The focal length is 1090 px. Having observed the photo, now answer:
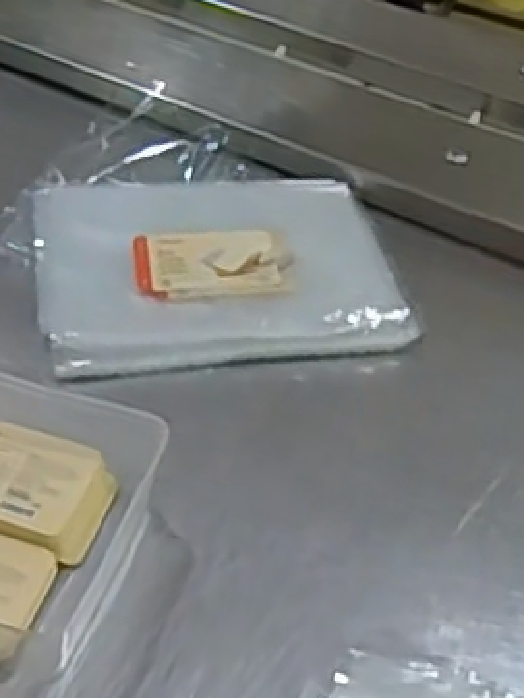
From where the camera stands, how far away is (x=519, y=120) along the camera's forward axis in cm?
129.2

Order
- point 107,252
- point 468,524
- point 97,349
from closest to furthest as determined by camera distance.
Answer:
point 468,524
point 97,349
point 107,252

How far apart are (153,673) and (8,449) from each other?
201mm

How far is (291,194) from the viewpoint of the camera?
3.617 feet

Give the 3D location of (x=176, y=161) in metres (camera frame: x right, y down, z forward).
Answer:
(-0.088, -0.195, 1.121)

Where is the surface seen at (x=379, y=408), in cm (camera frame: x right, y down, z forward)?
(9.5, 4.8, 89.5)

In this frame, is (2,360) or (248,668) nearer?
(248,668)

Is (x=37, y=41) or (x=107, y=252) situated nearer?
(x=107, y=252)

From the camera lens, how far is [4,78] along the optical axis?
1292mm

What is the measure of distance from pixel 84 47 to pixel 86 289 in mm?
564

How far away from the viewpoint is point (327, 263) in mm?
1014

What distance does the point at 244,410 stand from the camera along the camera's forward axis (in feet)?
2.874

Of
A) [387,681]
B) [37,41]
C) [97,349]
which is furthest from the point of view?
[37,41]

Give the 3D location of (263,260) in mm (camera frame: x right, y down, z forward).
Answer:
(2, -83, 1007)

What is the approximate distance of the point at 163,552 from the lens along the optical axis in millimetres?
775

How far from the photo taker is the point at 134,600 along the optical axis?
2.455ft

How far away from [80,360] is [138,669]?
285 mm

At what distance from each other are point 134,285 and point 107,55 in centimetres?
55.3

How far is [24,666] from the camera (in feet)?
2.290

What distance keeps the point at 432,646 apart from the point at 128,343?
353 millimetres

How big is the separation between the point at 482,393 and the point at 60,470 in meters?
0.364

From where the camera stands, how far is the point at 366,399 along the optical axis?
900 mm

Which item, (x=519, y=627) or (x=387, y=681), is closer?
(x=387, y=681)
